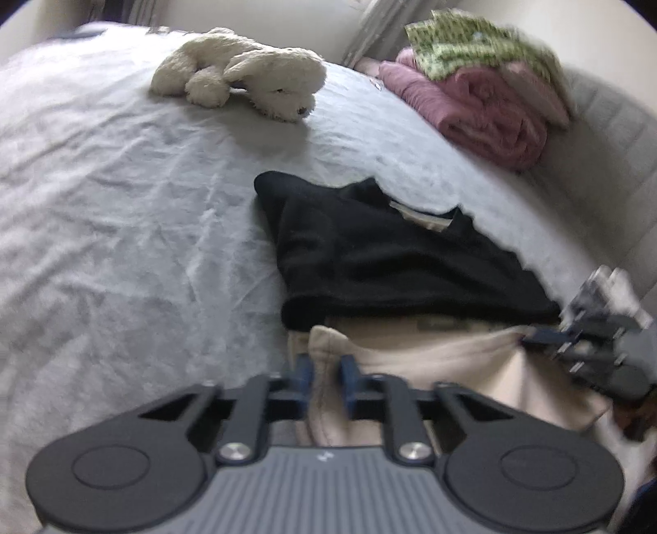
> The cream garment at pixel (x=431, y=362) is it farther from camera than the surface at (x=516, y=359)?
No.
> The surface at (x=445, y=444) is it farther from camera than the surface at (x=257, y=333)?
No.
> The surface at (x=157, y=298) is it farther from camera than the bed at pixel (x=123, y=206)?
No.
